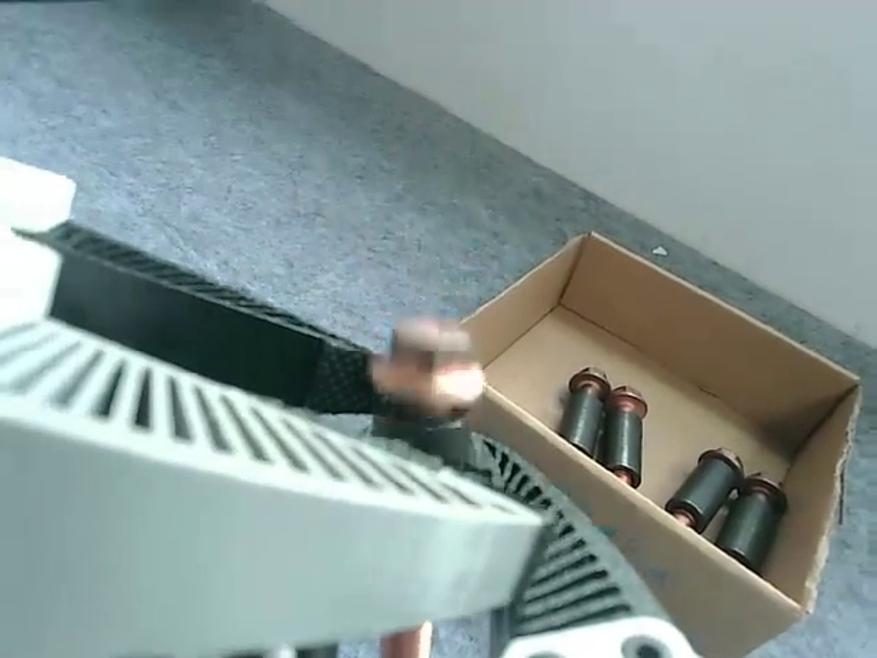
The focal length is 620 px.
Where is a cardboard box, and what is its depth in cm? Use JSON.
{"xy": [722, 380], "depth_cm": 33.0}
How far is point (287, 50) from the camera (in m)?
0.590
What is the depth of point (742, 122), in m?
0.410
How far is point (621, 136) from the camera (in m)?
0.466
